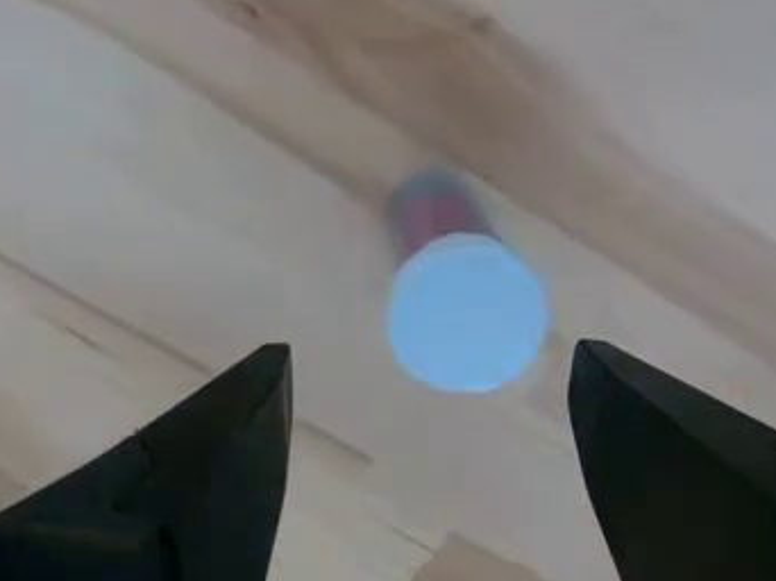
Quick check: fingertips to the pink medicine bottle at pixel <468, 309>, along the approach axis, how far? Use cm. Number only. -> 1.5
